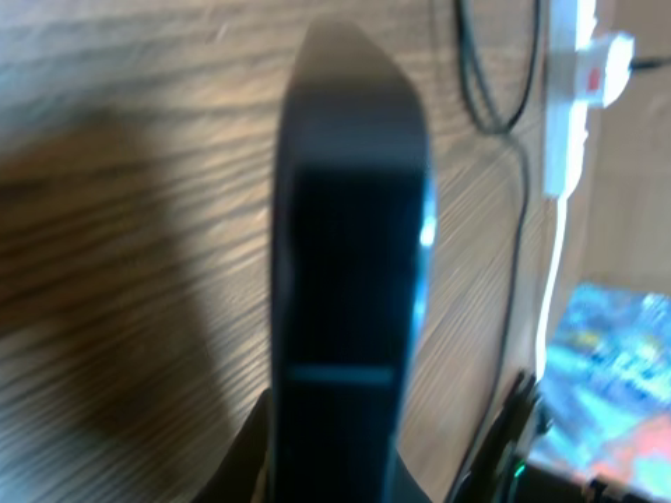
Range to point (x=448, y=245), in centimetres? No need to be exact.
30 centimetres

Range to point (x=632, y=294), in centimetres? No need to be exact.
85 centimetres

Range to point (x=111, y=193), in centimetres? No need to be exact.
11 centimetres

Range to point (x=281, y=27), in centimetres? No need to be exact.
15 centimetres

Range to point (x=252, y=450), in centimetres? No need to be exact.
7 centimetres

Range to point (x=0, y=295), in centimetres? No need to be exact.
9 centimetres

